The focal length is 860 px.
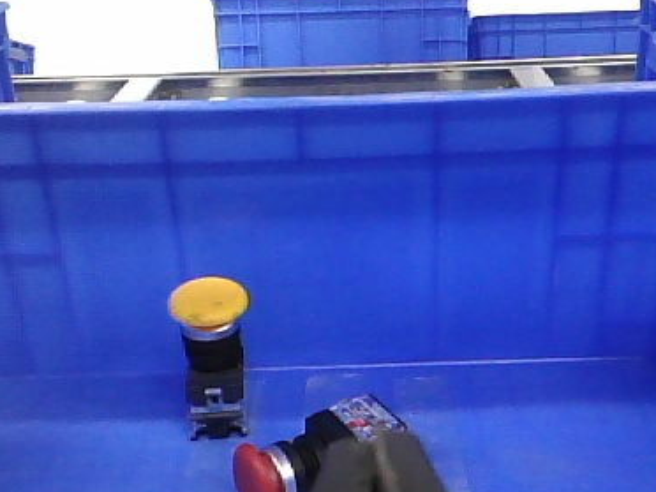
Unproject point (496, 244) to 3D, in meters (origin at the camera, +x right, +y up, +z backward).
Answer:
(0.088, 0.001, -0.447)

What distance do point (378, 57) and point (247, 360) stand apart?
0.802 meters

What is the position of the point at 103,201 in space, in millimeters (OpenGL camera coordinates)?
(-115, 22, -451)

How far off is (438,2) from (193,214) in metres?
0.834

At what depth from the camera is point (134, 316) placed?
47.9 centimetres

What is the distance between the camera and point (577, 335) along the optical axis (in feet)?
1.527

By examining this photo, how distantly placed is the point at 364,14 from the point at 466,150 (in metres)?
0.814

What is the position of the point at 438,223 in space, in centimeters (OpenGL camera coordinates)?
(5.7, 1.2, -44.4)

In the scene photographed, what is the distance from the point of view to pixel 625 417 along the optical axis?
42.5cm

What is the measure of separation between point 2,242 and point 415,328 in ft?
0.733

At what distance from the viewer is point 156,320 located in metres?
0.479

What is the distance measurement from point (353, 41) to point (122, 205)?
81.1cm

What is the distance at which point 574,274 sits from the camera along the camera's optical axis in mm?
451

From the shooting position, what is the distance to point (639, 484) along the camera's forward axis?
0.379 m

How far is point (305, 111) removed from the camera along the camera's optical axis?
424 mm

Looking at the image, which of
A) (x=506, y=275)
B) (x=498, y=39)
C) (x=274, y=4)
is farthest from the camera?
(x=498, y=39)

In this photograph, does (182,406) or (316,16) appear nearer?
(182,406)

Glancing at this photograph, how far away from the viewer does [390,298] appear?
0.464 metres

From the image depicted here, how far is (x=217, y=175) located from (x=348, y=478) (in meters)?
0.352

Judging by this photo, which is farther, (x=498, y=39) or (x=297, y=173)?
(x=498, y=39)

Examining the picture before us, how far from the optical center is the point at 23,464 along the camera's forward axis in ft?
1.405

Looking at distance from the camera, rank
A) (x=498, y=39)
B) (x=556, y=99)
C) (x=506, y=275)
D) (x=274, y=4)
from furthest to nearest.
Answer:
(x=498, y=39), (x=274, y=4), (x=506, y=275), (x=556, y=99)

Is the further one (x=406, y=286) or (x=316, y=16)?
(x=316, y=16)
